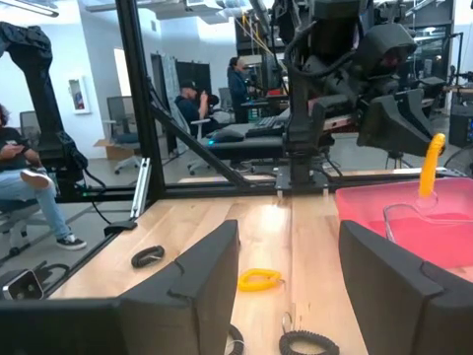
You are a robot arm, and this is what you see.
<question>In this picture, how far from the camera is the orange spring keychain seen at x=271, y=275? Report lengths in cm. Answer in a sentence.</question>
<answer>It's about 43.9 cm away.</answer>
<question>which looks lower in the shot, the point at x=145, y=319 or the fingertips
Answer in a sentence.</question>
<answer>In the shot, the point at x=145, y=319 appears lower than the fingertips.</answer>
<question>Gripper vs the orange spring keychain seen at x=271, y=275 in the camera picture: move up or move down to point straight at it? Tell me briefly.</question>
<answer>In the picture, down.</answer>
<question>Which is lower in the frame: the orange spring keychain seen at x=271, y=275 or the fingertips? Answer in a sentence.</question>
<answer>The orange spring keychain seen at x=271, y=275 is lower in the frame.</answer>
